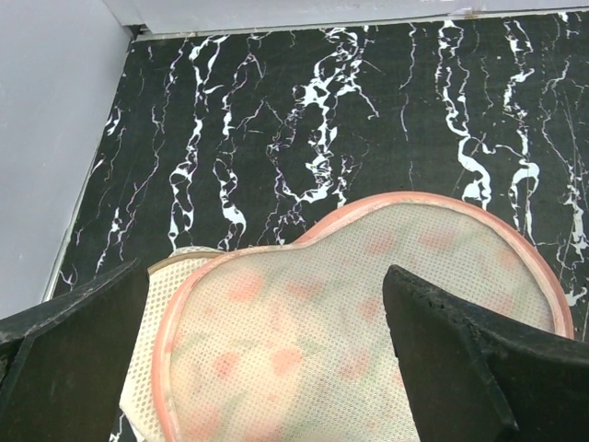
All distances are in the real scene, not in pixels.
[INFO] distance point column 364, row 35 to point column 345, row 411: 0.372 metres
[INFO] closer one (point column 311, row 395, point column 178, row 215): point column 311, row 395
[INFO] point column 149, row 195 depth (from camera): 0.404 metres
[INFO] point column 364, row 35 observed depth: 0.438 metres
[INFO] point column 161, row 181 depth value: 0.408 metres
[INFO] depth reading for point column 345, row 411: 0.288 metres
